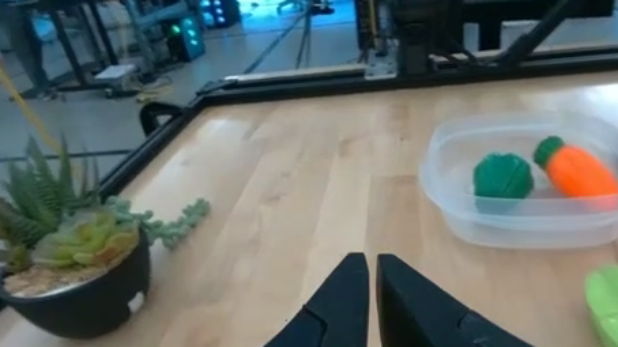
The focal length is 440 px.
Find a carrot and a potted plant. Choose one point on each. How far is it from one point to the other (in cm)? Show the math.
Carrot: pixel (583, 177), depth ≈ 35.4 cm
Potted plant: pixel (68, 241), depth ≈ 29.8 cm
Difference in the image plane ≈ 38.5 cm
Depth difference = 35.4 - 29.8 = 5.6 cm
Total distance = √(difference in the image plane² + depth difference²) = √(38.5² + 5.6²) = 38.9 cm
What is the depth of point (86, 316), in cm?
30.2
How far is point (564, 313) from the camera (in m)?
0.286
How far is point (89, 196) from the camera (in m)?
0.346
